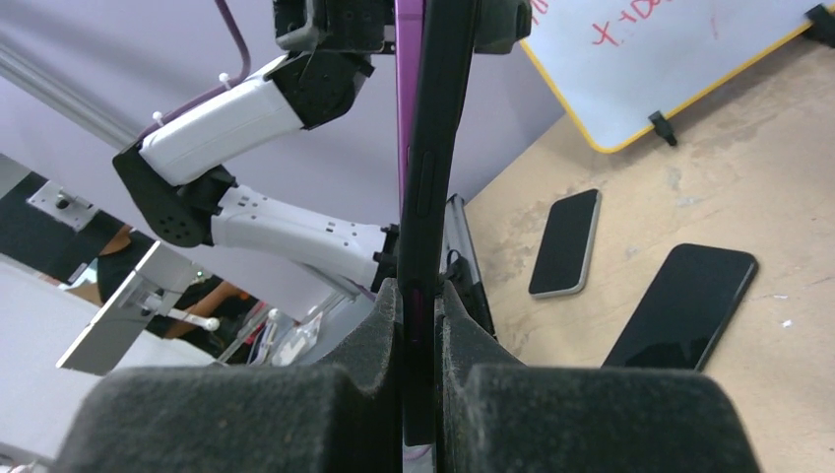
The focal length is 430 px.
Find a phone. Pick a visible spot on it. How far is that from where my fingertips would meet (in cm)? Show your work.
Where the fingertips would meet: pixel (420, 287), depth ≈ 15.0 cm
Phone: pixel (676, 324), depth ≈ 34.4 cm
Ahead = object depth - fingertip depth = 34.4 - 15.0 = 19.4 cm
Right of the fingertips ≈ 20.5 cm
Down from the fingertips ≈ 5.0 cm
Distance = √(ahead² + right² + down²) = √(19.4² + 20.5² + 5.0²) = 28.7 cm
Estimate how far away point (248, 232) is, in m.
0.49
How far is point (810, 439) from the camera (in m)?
0.25
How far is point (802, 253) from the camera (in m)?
0.31
